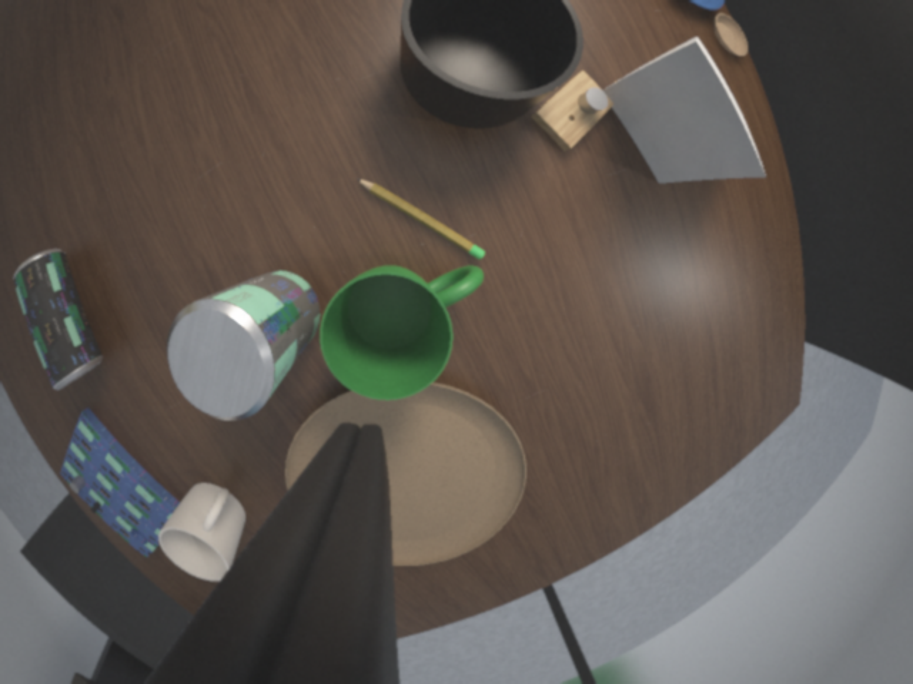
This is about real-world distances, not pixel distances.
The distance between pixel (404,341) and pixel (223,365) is 15.1 centimeters.
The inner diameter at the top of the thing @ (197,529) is 7.4 centimeters.
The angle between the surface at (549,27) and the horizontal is 90 degrees.
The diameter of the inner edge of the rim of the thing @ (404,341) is 7.3 centimeters.
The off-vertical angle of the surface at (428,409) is 88 degrees.
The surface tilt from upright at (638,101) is 0 degrees.
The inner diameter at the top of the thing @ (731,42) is 5.4 centimeters.
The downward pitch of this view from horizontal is 70 degrees.
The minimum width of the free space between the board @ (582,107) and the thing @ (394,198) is 11.1 centimeters.
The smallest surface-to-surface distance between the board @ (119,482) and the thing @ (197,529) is 0.9 centimeters.
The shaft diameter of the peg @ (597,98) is 2.0 centimeters.
